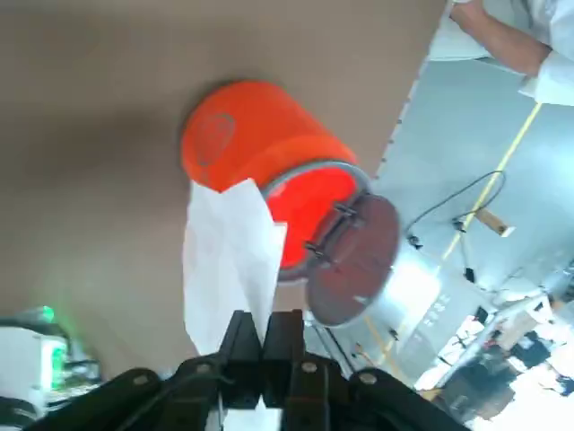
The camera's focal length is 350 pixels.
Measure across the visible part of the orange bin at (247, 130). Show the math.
Physical size ≈ 20.3 cm
Edges: (204, 99), (323, 218)
Size in the image = sqrt((323 - 204)^2 + (218 - 99)^2) = 168 px
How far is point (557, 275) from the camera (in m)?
4.885
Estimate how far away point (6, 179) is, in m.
0.397
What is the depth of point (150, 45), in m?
0.378
